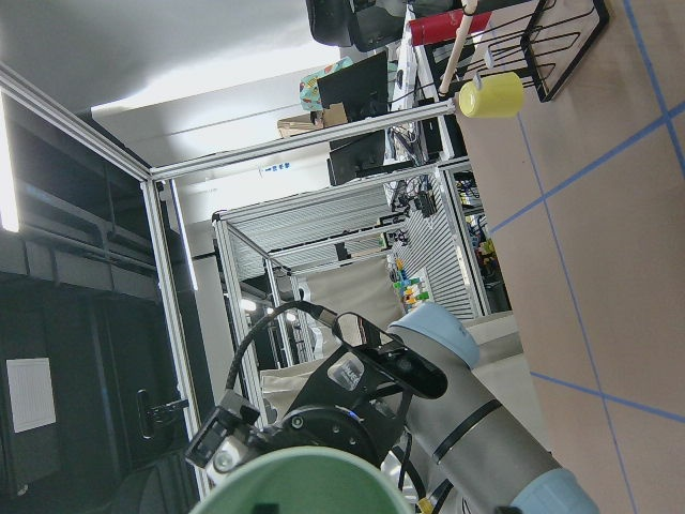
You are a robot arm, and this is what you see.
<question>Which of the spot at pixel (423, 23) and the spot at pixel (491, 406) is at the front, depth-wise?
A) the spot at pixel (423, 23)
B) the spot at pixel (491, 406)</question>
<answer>B</answer>
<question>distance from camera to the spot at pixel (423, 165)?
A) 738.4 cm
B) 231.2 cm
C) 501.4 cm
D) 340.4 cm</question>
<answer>B</answer>
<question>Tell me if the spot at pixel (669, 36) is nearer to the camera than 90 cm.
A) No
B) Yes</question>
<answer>B</answer>
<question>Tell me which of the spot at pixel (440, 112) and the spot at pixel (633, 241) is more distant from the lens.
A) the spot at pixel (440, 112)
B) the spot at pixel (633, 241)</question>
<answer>A</answer>
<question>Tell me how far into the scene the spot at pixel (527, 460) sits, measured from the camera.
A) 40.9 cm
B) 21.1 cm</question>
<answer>A</answer>
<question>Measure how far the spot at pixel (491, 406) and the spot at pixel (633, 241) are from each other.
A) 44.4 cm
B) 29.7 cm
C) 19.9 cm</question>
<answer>A</answer>
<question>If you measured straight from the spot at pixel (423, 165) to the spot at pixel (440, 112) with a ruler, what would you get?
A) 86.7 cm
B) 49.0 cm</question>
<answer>A</answer>
